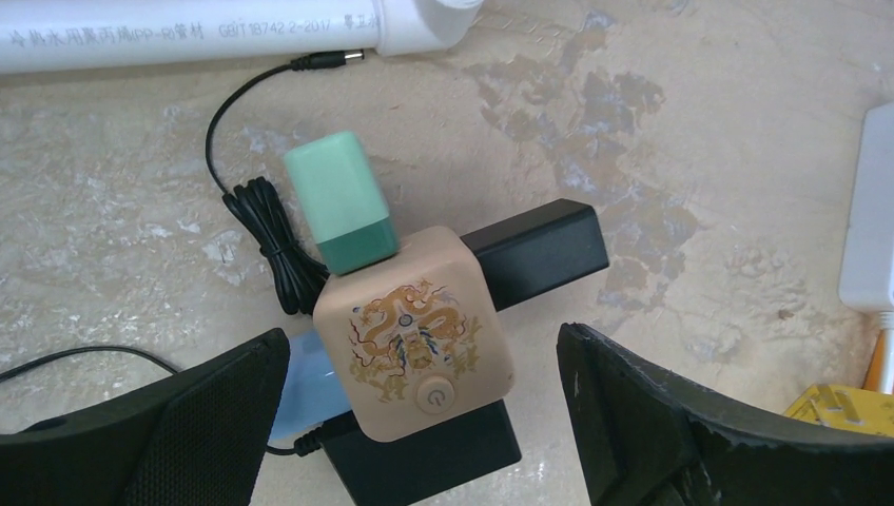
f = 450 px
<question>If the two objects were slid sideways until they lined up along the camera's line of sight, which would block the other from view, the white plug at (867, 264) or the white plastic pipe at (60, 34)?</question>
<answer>The white plastic pipe.</answer>
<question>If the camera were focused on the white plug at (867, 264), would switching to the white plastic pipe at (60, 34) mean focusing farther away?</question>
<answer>No.</answer>
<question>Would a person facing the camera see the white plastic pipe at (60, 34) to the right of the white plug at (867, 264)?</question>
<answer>Yes.</answer>
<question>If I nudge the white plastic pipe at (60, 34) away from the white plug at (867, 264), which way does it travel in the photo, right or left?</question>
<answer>Left.</answer>
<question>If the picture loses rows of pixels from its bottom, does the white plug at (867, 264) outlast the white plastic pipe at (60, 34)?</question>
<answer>No.</answer>
